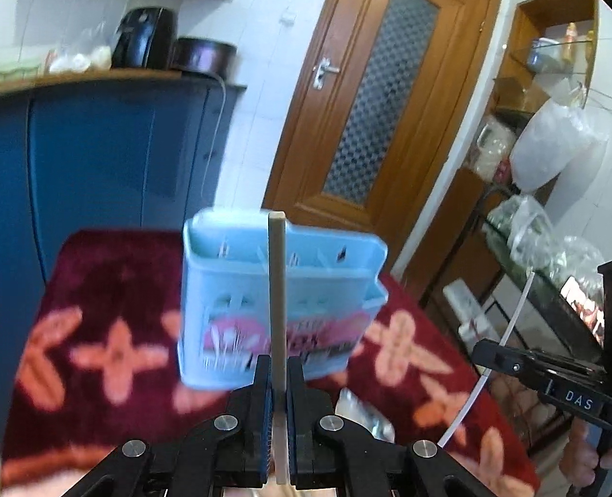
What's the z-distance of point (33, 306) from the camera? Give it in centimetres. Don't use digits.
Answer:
Forty-eight centimetres
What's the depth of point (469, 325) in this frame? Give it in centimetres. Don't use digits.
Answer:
Forty-six centimetres
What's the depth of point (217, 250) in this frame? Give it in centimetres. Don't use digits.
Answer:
Twenty-four centimetres
